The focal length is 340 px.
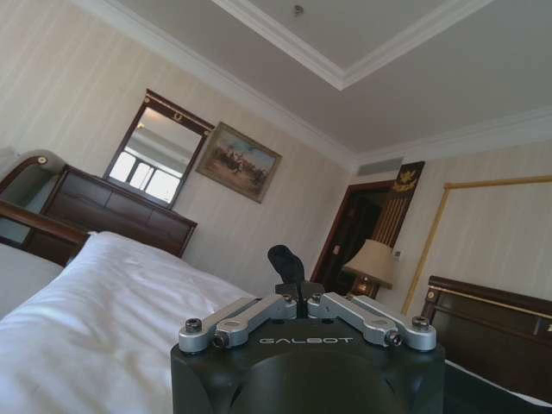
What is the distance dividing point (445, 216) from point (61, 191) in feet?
10.005

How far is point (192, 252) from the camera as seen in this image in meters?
3.559

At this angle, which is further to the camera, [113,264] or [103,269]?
[113,264]

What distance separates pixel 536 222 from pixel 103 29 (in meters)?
3.911

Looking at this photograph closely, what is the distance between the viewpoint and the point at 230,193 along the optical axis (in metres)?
3.719

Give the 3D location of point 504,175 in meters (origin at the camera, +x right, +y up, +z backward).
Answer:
(1.603, 0.253, -2.387)

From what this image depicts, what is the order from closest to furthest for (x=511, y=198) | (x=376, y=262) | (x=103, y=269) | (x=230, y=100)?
(x=103, y=269)
(x=511, y=198)
(x=376, y=262)
(x=230, y=100)

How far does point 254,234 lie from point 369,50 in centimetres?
215.6

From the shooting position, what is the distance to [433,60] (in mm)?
2328

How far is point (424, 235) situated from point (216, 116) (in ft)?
7.862

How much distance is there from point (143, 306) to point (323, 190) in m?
3.689

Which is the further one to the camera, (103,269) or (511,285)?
(511,285)

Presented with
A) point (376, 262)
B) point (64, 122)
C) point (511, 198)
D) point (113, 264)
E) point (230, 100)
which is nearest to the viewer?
point (113, 264)

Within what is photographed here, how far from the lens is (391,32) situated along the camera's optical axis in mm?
2380

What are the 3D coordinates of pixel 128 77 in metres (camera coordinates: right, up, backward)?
(-1.467, 1.322, -3.328)

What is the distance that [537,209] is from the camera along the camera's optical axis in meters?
2.081

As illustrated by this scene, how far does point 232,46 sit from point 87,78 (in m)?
1.409

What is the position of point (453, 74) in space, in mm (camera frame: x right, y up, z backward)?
(1230, 961, -2374)

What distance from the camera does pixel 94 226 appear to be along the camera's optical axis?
2794 millimetres

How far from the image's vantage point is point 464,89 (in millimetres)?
2457

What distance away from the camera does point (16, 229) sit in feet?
9.411

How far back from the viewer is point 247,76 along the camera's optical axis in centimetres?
354.3

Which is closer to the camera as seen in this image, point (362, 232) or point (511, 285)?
point (511, 285)
